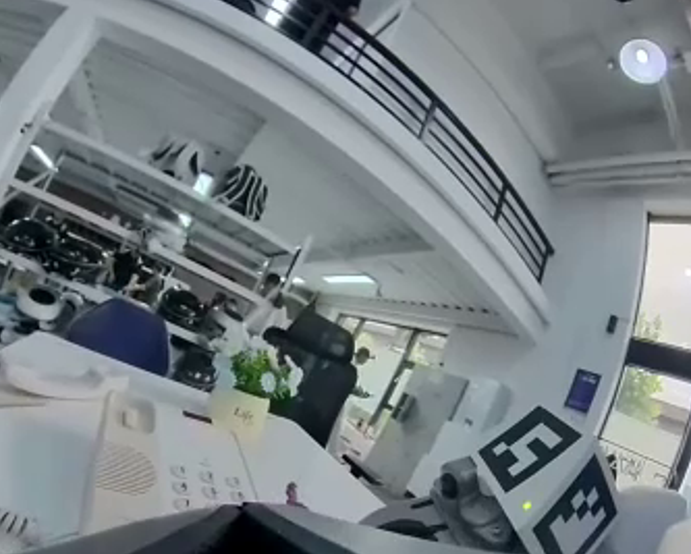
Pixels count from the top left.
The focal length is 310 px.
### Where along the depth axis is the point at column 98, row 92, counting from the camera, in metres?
From where the picture was taken, the point at column 98, row 92 is about 2.644 metres away.

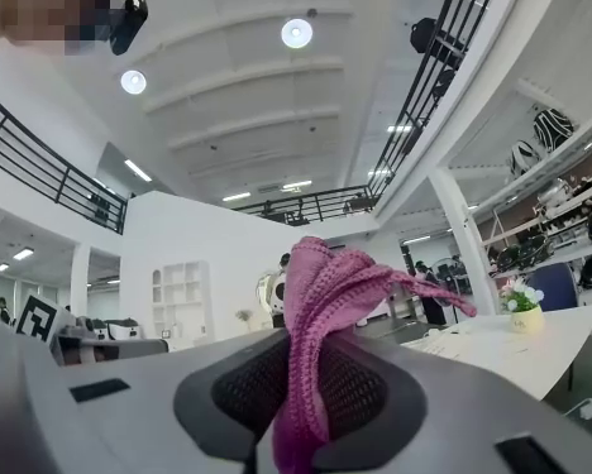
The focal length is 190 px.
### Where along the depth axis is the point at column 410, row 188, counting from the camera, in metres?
From where the picture was taken, the point at column 410, row 188 is about 2.992 metres away.

